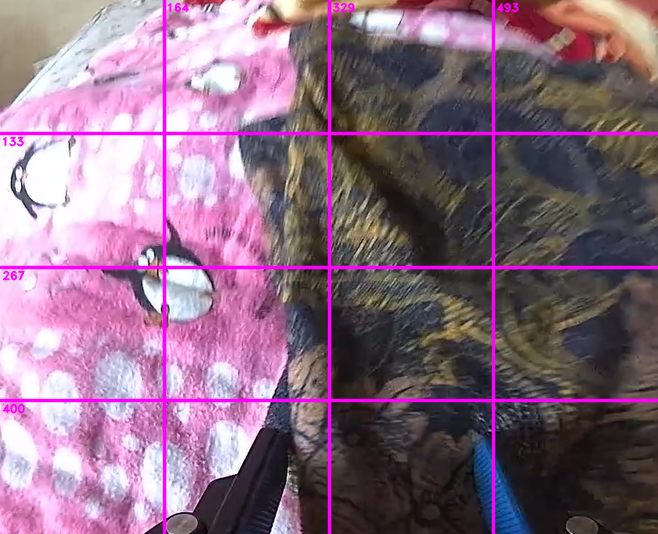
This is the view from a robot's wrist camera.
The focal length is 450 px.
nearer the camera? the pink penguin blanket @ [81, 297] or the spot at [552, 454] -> It looks like the spot at [552, 454] is nearer.
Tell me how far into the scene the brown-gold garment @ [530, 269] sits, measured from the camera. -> Somewhere near 16.0 cm.
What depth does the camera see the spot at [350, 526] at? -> Roughly 11.5 cm.
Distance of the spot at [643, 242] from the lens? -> About 16.5 cm.
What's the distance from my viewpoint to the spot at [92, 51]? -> Somewhere near 49.0 cm.
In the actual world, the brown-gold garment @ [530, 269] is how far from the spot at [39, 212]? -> I get 25.3 cm.
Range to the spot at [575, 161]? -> 18.3 cm, roughly.
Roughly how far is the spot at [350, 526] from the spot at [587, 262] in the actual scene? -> I'd say 13.7 cm.
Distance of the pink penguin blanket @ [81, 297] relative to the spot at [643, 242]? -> Roughly 24.5 cm in a straight line.
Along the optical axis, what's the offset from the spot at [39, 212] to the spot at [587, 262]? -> Just about -5.5 cm.
